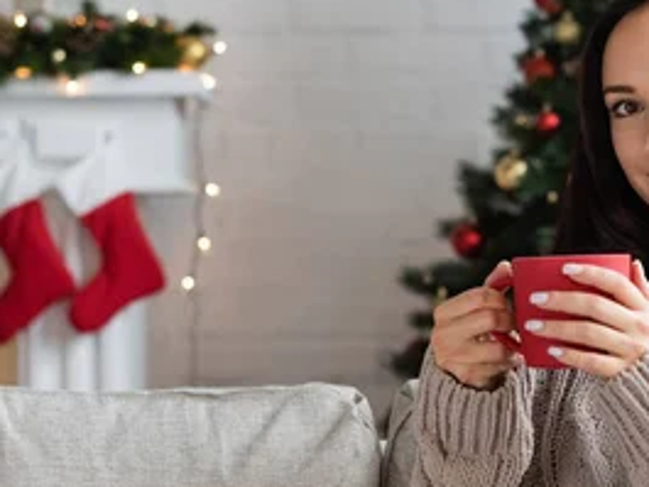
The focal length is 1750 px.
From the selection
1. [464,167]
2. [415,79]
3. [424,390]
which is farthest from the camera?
[415,79]

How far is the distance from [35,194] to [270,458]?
1.57 metres

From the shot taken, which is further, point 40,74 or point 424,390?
point 40,74

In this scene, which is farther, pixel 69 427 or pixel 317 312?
pixel 317 312

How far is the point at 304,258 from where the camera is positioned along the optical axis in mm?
3722

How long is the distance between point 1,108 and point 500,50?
1.04m

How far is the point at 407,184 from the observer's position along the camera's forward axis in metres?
3.70

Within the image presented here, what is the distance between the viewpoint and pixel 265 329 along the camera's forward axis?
372 centimetres

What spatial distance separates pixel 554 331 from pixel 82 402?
0.64m

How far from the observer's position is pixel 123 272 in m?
3.29

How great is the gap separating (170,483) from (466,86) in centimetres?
201

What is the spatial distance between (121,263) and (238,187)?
0.49 meters

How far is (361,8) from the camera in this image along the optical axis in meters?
3.67

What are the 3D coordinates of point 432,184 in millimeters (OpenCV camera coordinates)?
(228, -124, 3690)

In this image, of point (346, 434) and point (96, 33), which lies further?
point (96, 33)

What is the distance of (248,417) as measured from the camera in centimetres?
187

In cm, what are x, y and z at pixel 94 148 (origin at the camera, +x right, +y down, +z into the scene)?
(-43, -18, 329)

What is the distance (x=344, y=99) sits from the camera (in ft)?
12.1

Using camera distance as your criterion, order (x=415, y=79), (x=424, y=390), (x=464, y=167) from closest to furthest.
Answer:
(x=424, y=390), (x=464, y=167), (x=415, y=79)

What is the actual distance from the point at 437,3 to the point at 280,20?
1.08ft

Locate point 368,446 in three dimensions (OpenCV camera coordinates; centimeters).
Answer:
(5, 22, 186)

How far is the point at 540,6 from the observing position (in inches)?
119

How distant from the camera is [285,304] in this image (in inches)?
147
